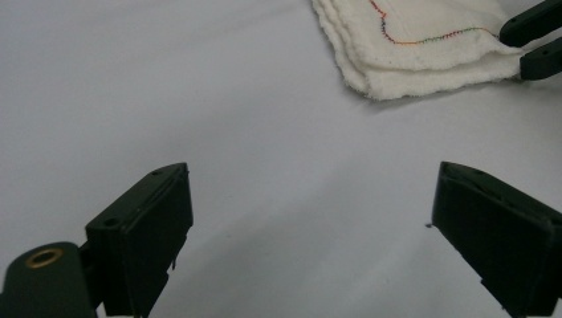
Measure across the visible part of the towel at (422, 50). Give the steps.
Actual size ≈ 13.0 cm
Endpoints: (336, 50), (521, 50)
Size in the image = 521 - 336 = 185 px
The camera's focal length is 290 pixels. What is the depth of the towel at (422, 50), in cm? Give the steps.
Distance from the camera = focal length · actual size / size in the image = 290 · 13.0 / 185 = 20.4 cm
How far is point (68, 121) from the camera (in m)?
0.16
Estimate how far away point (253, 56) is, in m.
0.20
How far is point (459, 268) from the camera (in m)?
0.13
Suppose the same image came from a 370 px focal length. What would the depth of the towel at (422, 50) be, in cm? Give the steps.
Distance from the camera = focal length · actual size / size in the image = 370 · 13.0 / 185 = 26.0 cm
